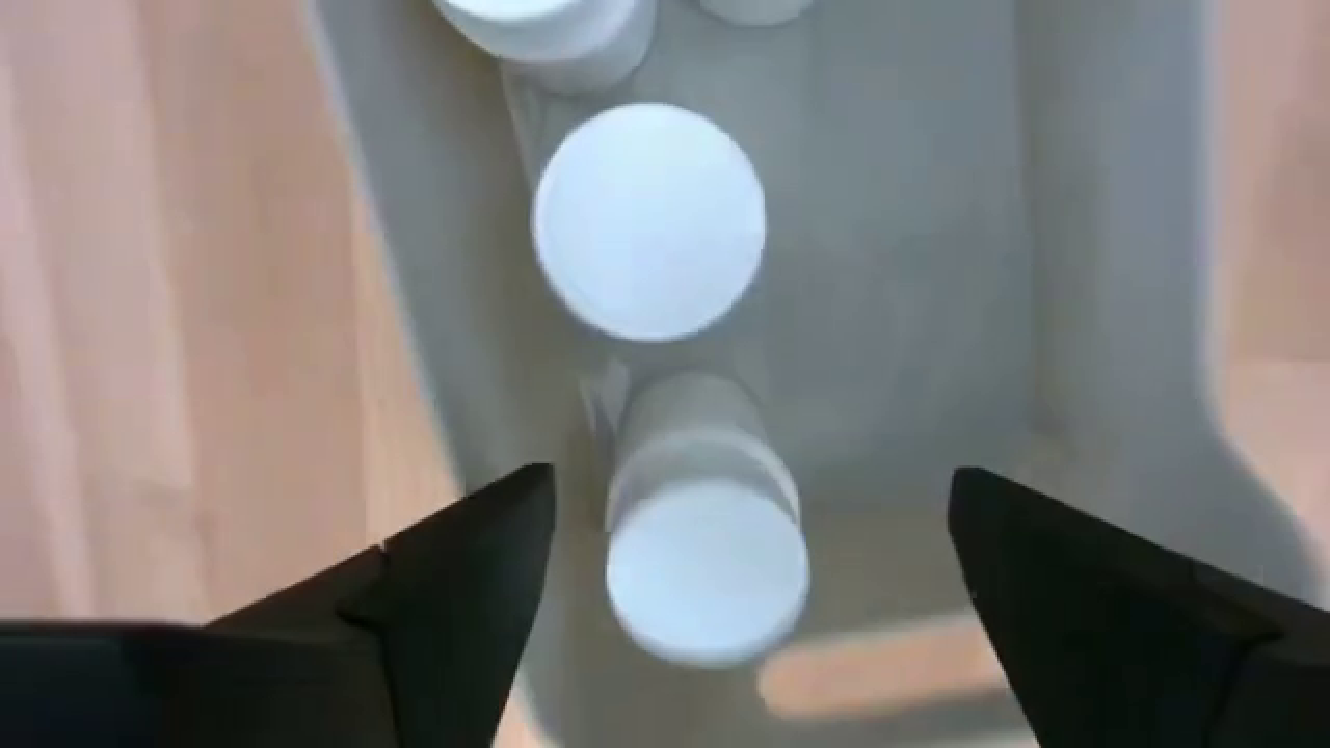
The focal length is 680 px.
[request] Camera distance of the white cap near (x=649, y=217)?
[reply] 4.0 in
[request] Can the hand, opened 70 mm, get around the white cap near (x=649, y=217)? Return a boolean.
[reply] true
